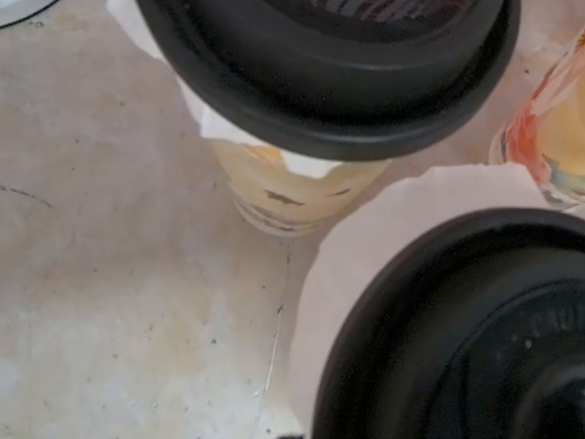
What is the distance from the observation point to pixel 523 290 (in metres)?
0.091

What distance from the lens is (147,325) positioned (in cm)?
26.8

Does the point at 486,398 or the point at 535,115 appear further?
the point at 535,115

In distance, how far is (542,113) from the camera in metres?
0.220

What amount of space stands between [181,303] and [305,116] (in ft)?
0.578

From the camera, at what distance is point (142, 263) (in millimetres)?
273

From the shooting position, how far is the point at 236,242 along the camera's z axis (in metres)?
0.277

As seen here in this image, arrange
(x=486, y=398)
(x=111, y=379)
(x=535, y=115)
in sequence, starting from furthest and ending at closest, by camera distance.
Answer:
(x=111, y=379)
(x=535, y=115)
(x=486, y=398)

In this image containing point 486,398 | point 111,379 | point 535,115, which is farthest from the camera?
point 111,379

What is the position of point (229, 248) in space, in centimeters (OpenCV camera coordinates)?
(-2.5, 1.1, 27.6)

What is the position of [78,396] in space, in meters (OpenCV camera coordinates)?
(-0.080, 0.064, 0.261)

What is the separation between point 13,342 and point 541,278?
230mm

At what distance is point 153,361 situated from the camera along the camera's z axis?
0.265 m

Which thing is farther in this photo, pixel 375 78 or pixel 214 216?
pixel 214 216

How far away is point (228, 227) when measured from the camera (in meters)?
0.277

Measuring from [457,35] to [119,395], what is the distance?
213mm

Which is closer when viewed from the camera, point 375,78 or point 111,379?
point 375,78

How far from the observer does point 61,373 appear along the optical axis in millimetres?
262

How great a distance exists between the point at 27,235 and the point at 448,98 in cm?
21.3

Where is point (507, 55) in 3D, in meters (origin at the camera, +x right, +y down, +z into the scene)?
(0.050, -0.036, 0.117)

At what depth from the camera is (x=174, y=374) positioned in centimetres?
26.4
